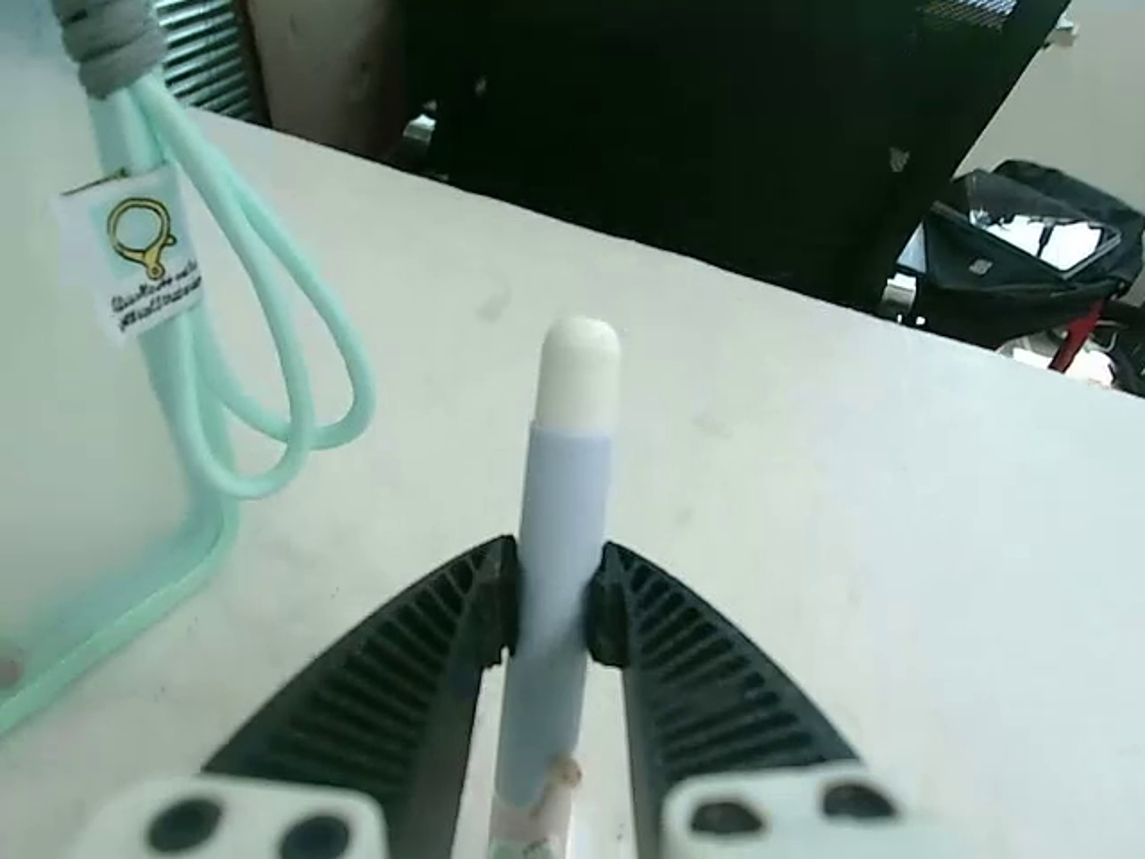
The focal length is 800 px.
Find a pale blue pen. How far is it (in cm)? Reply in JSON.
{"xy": [557, 482], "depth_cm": 12.4}
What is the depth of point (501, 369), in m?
0.361
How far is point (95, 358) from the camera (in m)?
0.316
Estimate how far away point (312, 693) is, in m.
0.091
